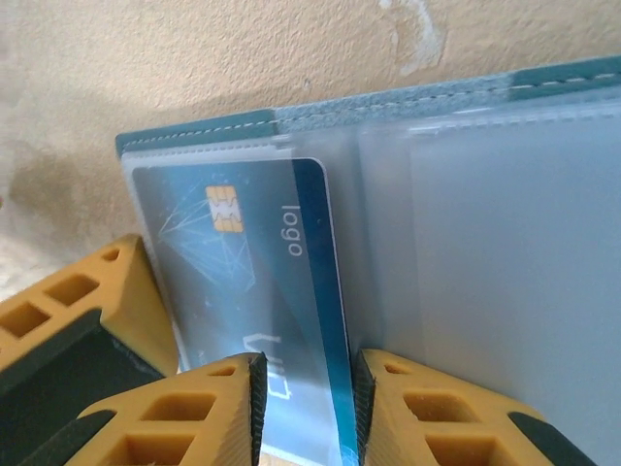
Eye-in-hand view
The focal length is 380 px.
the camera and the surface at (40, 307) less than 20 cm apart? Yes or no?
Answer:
Yes
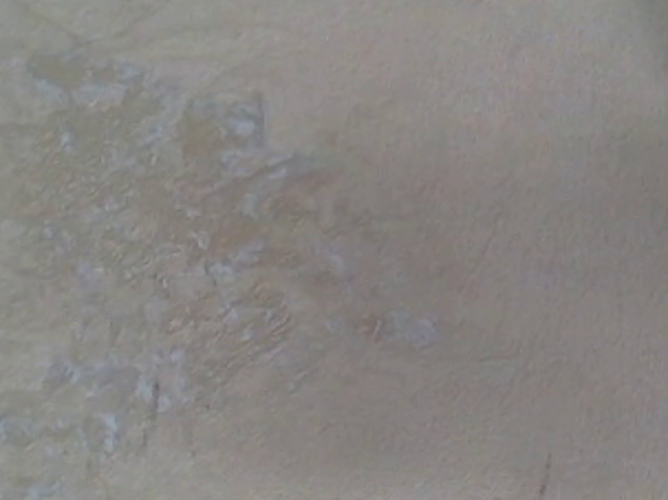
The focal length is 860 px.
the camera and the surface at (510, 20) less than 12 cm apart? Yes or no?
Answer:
No
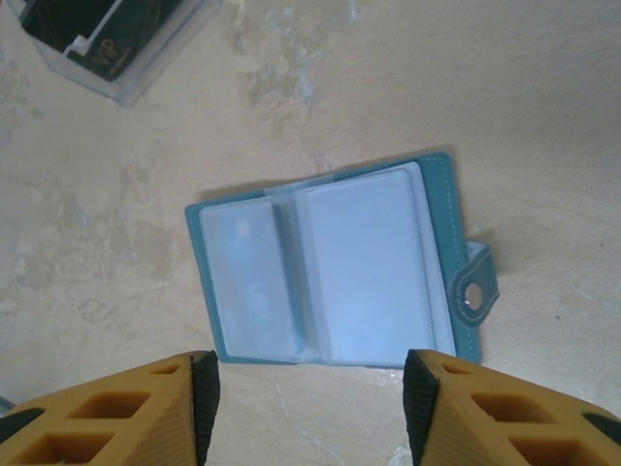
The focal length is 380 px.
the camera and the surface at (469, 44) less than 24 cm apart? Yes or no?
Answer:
Yes
